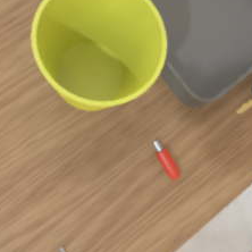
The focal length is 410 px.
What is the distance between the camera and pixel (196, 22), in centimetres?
approximately 38.5cm
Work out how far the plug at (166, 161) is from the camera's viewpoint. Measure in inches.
approximately 13.8in
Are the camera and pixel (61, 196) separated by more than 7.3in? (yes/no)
yes
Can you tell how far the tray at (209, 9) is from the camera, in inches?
approximately 15.3in
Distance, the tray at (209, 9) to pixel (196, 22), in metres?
approximately 0.019m
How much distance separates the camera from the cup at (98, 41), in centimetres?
approximately 36.1cm
